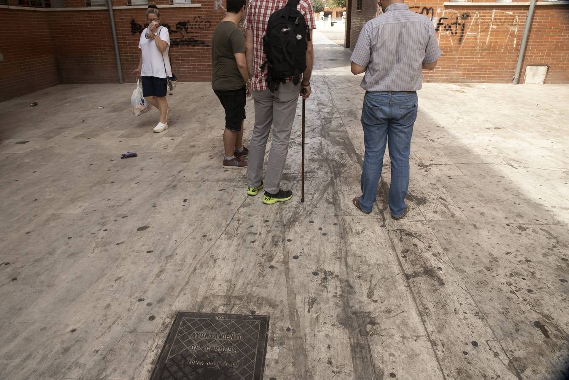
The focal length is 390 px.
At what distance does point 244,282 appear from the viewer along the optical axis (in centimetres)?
281

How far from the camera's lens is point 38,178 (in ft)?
15.2

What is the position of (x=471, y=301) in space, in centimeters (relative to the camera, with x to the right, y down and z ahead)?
(126, 75, 260)

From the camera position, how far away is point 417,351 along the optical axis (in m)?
2.23

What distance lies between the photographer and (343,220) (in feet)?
11.9

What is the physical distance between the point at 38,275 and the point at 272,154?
219 cm

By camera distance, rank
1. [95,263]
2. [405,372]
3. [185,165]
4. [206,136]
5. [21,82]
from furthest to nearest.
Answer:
[21,82] > [206,136] > [185,165] > [95,263] > [405,372]

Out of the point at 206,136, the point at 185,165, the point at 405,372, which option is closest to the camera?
the point at 405,372

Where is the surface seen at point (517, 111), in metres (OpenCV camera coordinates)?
(4.40, -1.48, 7.28)

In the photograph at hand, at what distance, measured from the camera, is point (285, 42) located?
3180mm

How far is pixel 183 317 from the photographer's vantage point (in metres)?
2.48

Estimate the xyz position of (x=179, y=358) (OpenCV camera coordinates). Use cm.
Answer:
(-60, 96, 220)

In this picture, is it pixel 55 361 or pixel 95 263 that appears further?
pixel 95 263

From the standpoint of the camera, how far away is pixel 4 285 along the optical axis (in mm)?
2807

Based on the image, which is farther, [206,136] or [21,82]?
[21,82]

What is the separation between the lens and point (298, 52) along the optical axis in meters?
3.24

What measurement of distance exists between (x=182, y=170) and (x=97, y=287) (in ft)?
7.25

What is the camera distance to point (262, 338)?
2.32 m

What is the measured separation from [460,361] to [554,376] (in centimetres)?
47

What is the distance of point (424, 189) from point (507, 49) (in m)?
7.85

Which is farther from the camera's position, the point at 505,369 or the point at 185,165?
the point at 185,165

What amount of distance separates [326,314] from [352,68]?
2.09 metres

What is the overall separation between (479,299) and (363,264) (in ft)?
2.70
